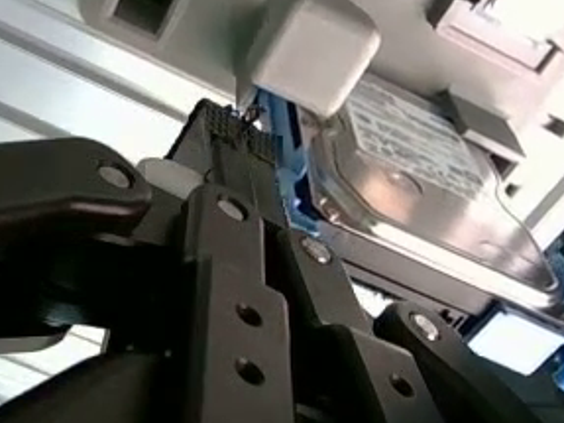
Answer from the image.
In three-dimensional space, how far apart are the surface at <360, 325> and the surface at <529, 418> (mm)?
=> 26 millimeters
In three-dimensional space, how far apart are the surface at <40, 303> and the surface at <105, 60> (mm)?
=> 275 millimeters
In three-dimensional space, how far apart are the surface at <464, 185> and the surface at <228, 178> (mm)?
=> 175 millimeters
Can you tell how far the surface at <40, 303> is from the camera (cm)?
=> 10.7 centimeters
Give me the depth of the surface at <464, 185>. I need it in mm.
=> 302 millimeters
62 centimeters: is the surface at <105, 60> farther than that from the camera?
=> nope
